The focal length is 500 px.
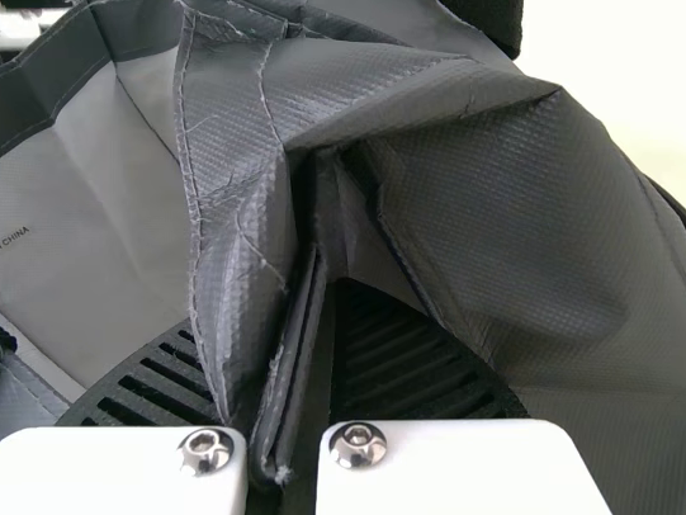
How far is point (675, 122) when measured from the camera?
43.8 centimetres

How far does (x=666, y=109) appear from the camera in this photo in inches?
17.15

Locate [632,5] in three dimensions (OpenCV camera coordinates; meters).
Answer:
(0.223, -0.194, 0.379)

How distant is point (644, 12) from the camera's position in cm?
37.6

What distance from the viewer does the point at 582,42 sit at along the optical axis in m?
0.435

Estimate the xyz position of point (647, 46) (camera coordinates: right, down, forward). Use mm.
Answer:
(246, -171, 398)

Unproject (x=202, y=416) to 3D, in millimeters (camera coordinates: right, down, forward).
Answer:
(-23, 26, 81)

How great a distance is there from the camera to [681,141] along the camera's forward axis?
0.432 meters

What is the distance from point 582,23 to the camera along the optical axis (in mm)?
419

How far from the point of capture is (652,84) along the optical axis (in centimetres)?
42.2

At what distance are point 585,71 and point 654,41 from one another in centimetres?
7.6

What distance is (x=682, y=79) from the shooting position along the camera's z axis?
0.400 metres

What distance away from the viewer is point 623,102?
1.516 feet
